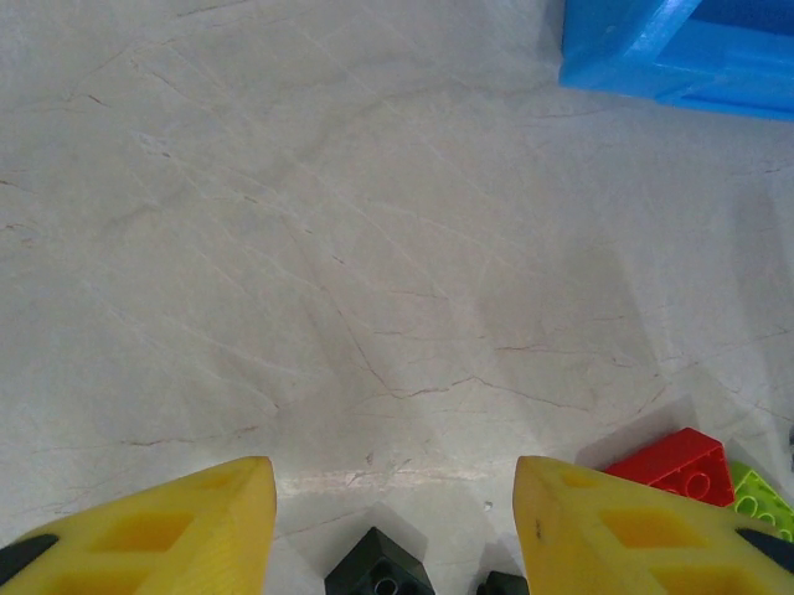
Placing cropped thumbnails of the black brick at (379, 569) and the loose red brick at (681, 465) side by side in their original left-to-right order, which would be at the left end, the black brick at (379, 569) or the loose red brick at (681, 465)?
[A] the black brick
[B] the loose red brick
[A]

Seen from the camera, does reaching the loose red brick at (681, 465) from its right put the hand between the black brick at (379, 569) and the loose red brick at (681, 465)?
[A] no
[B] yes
[A]

